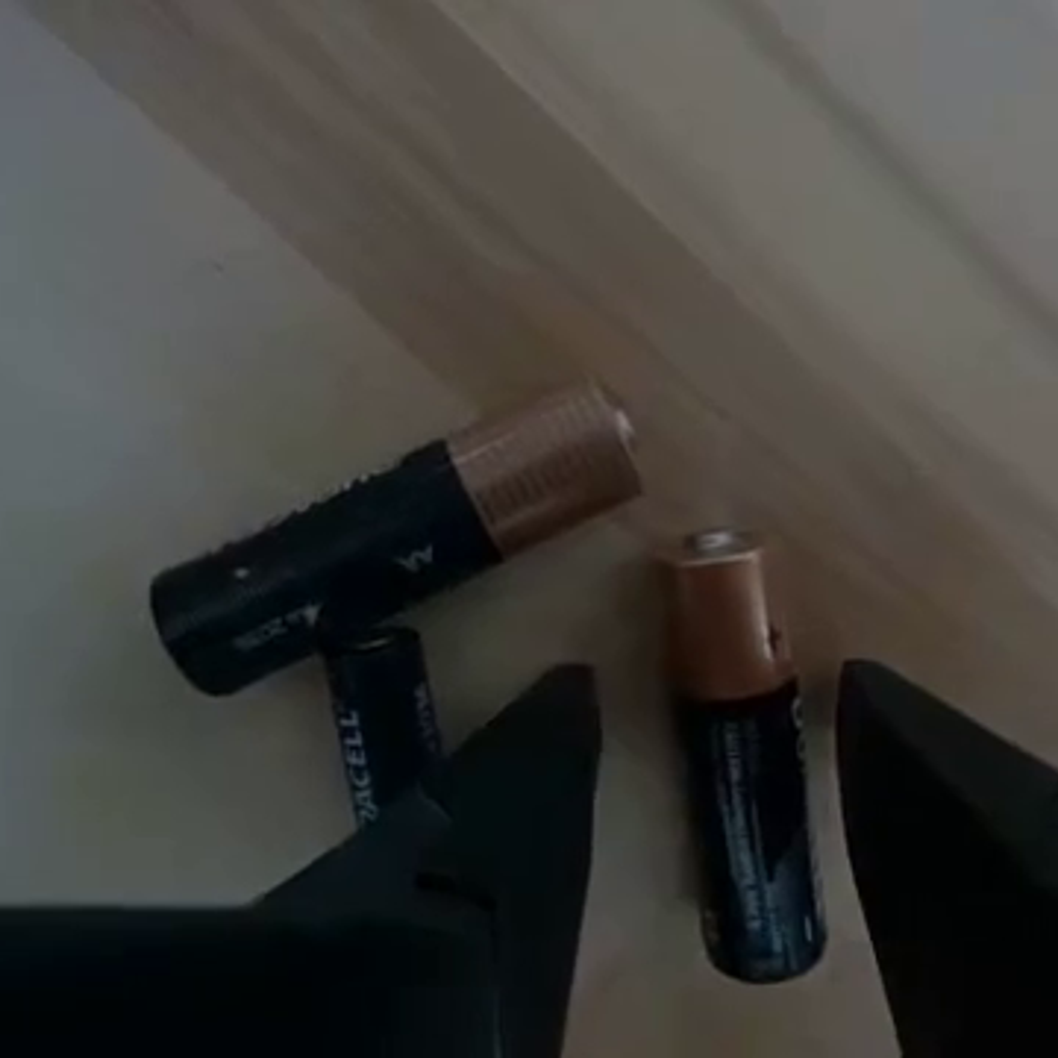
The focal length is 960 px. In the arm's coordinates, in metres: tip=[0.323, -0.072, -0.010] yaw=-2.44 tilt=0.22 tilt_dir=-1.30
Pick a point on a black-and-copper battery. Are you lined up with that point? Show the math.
Black-and-copper battery: pixel (742, 771)
Going straight down, the gripper lands at: (691, 697)
Gap right in the image ≈ 0.003 m
Gap up in the image ≈ -0.004 m
Image right, in the arm's axes = (cos(yaw), sin(yaw)) = (cos(-2.44), sin(-2.44)) = (-0.764, -0.645)
Image up, in the arm's axes = (-sin(yaw), cos(yaw)) = (0.645, -0.764)
Move = gap right * image right + gap up * image up = 0.003 * (-0.764, -0.645) + (-0.004) * (0.645, -0.764) = (-0.005, 0.001) m
New position = tip + move = (0.323, -0.072) + (-0.005, 0.001) = (0.318, -0.071) m
Length of the move = sqrt((-0.005)^2 + 0.001^2) = 0.005 m
Lined up (within 0.02 m)? 0.005 < 0.02, so yes
